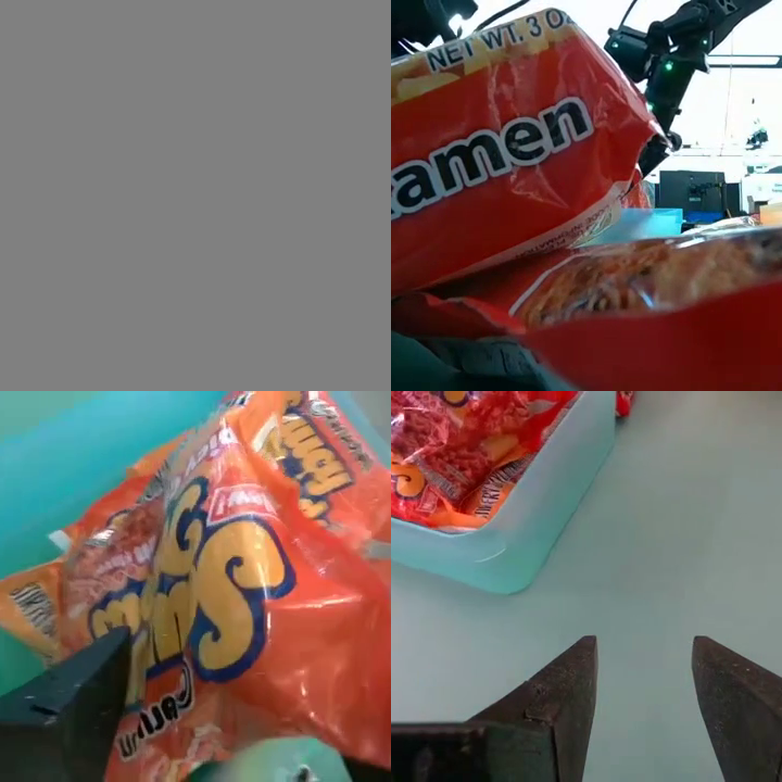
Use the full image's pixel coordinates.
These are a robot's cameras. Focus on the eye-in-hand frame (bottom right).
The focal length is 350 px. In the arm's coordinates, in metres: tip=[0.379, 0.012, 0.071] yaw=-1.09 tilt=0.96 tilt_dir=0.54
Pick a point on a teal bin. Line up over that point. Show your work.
Teal bin: at (535, 520)
Spot straight below the gripper: (648, 718)
Gap right in the picture: about -0.058 m
Gap up in the picture: about 0.099 m
Picture right, in the arm's axes = (cos(yaw), sin(yaw)) = (cos(-1.09), sin(-1.09)) = (0.462, -0.887)
Picture up, in the arm's axes = (-sin(yaw), cos(yaw)) = (0.887, 0.462)
Move = gap right * picture right + gap up * picture up = -0.058 * (0.462, -0.887) + 0.099 * (0.887, 0.462) = (0.061, 0.097) m
New position = tip + move = (0.379, 0.012) + (0.061, 0.097) = (0.440, 0.109) m
Distance to move = sqrt(0.061^2 + 0.097^2) = 0.115 m
Lined up before moving (within 0.02 m)? 0.115 >= 0.02, so no
